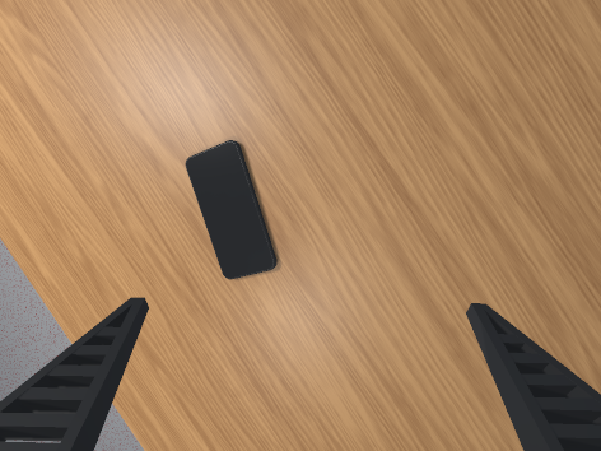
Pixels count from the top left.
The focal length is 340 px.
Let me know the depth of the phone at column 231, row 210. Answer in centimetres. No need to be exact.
39cm.

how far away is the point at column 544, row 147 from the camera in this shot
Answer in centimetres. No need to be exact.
30cm.

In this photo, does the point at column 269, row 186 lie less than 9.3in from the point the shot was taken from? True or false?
False.

